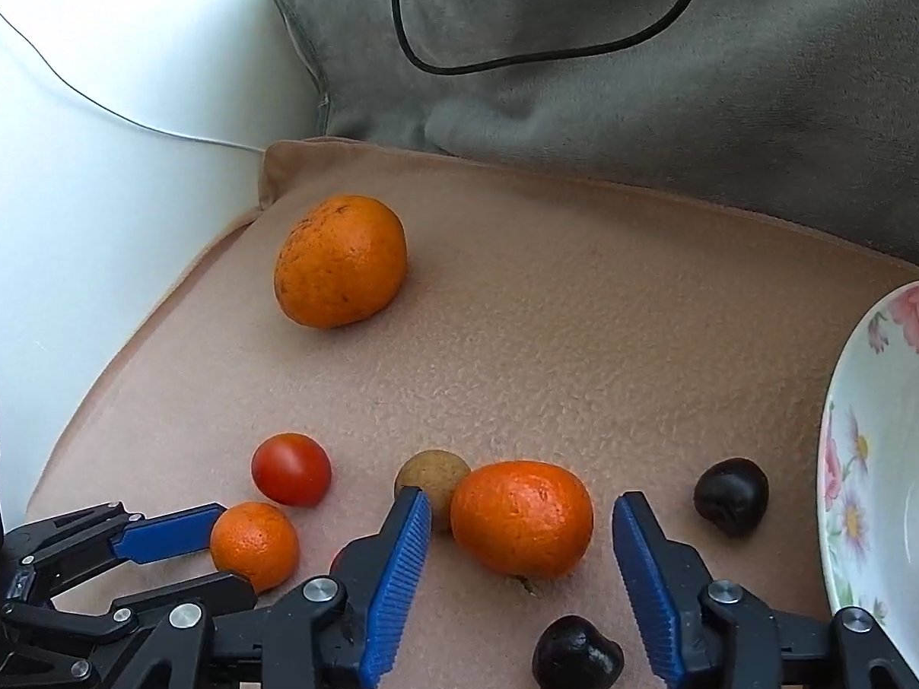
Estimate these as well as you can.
Imagine wiping the image blank with a sideways stroke beginning at the right border. Does the floral bowl at (917, 435) vanish ahead of the centre point?
Yes
Where would you grab the floral bowl at (917, 435), its right or left side, to pull it in toward the middle of the image?
Left
